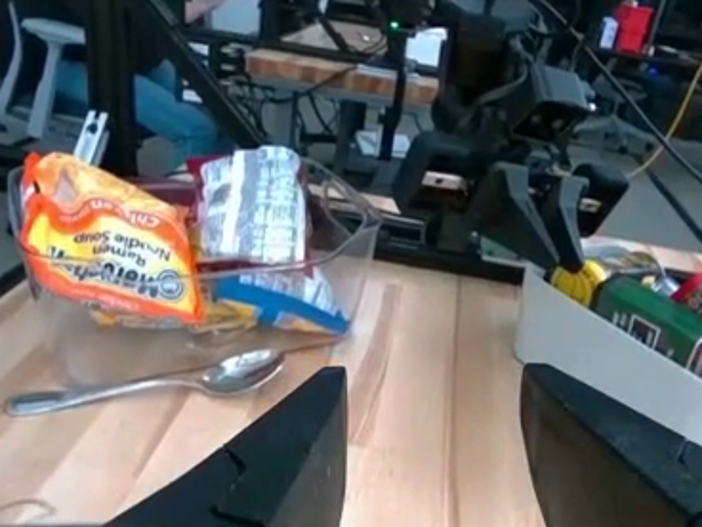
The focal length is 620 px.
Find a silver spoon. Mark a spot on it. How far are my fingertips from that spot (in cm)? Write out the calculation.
Where the fingertips would meet: at (450, 401), depth ≈ 10.9 cm
Silver spoon: at (245, 371), depth ≈ 45.6 cm
Forward = object depth − fingertip depth = 45.6 − 10.9 = 34.7 cm
Right of the fingertips ≈ -11.7 cm
Down from the fingertips ≈ 3.7 cm
Straight-line distance = √(forward² + right² + down²) = √(34.7² + (-11.7)² + 3.7²) = 36.8 cm
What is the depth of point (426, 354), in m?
0.524
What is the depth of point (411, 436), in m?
0.435
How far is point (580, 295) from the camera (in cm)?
46.7
